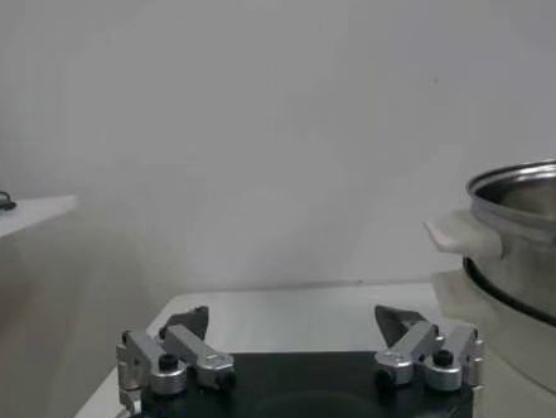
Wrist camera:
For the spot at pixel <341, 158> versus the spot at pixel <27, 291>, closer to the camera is the spot at pixel <341, 158>.
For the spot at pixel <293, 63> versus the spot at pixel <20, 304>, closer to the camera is the spot at pixel <293, 63>.
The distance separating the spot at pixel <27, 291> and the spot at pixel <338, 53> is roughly 745 mm.
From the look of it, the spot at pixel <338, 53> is 644 mm from the camera.
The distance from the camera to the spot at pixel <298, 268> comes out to 734 mm.
